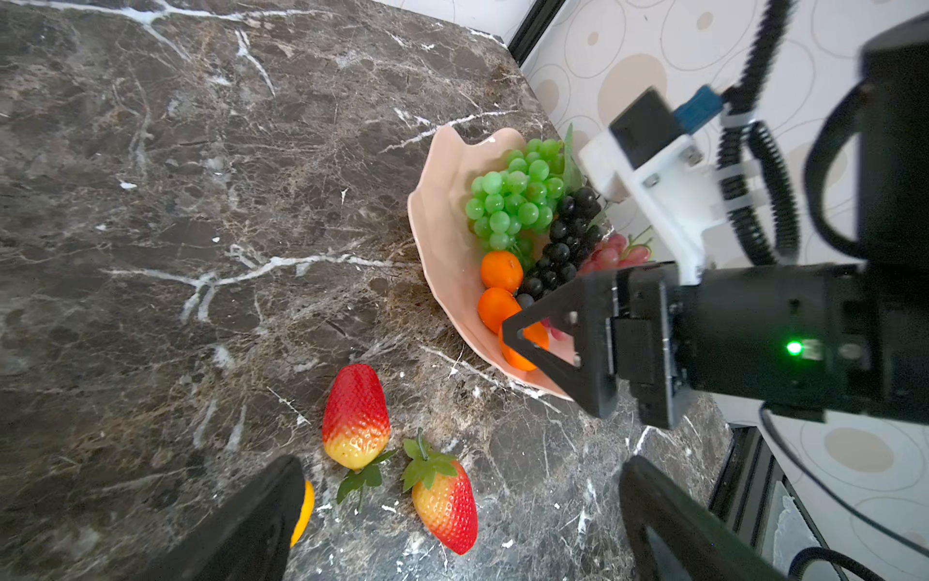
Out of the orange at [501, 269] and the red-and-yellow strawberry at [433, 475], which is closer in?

red-and-yellow strawberry

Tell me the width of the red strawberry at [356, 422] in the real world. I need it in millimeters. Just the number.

40

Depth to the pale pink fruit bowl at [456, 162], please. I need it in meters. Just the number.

0.31

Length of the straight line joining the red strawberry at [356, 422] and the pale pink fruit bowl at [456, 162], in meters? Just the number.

0.23

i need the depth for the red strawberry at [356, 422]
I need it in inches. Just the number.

8

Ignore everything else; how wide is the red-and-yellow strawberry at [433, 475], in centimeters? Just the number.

4

